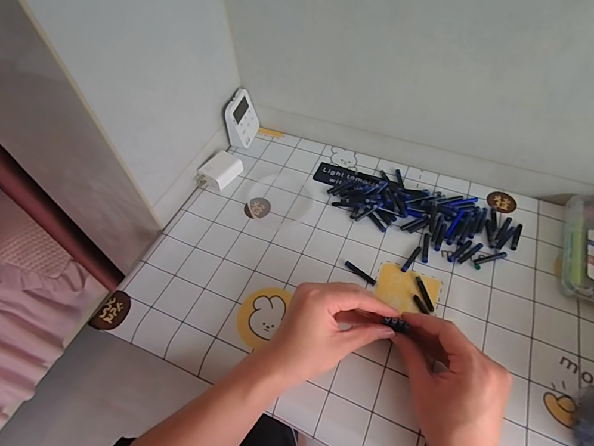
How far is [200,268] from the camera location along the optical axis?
0.465 m

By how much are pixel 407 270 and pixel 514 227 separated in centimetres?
17.6

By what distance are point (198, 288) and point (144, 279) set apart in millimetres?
75

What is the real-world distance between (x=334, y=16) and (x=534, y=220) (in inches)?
15.79

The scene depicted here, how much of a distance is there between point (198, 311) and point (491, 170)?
495 millimetres

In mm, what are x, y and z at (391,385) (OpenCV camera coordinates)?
(103, 177, 370)

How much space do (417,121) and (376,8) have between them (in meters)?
0.163

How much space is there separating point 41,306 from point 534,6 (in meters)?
1.143

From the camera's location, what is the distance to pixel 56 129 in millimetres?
802

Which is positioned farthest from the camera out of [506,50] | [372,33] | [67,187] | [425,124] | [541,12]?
[67,187]

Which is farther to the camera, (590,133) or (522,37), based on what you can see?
(590,133)

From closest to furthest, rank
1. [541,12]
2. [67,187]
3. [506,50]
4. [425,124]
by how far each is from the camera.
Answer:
[541,12]
[506,50]
[425,124]
[67,187]

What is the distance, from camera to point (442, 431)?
29.8 centimetres

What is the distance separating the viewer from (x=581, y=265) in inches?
16.51

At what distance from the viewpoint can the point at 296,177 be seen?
560 mm

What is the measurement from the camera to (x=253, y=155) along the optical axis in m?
0.598

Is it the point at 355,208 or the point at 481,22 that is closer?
the point at 481,22

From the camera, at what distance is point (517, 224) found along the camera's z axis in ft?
1.593

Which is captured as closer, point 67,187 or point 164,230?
point 164,230

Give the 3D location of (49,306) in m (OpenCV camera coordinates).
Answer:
(-0.664, 0.225, 0.911)

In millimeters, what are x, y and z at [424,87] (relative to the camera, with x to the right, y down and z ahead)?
(175, -186, 465)

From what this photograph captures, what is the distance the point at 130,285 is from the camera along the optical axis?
45.1cm

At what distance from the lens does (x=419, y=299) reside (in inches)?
16.58
